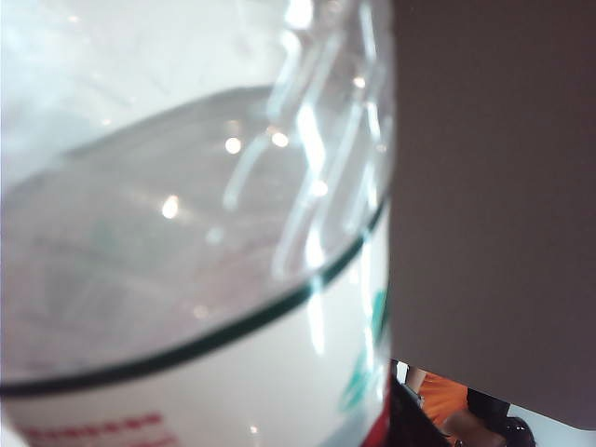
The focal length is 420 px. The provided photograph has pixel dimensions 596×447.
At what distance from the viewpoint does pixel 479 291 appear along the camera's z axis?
432 mm

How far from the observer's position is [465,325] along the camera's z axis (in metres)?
0.453

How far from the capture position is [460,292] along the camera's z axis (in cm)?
44.4

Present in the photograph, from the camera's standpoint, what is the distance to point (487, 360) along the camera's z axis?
1.480 feet

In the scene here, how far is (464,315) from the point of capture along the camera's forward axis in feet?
1.475

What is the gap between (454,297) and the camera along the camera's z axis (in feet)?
1.472

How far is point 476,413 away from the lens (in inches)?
64.07

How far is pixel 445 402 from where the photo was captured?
5.426ft
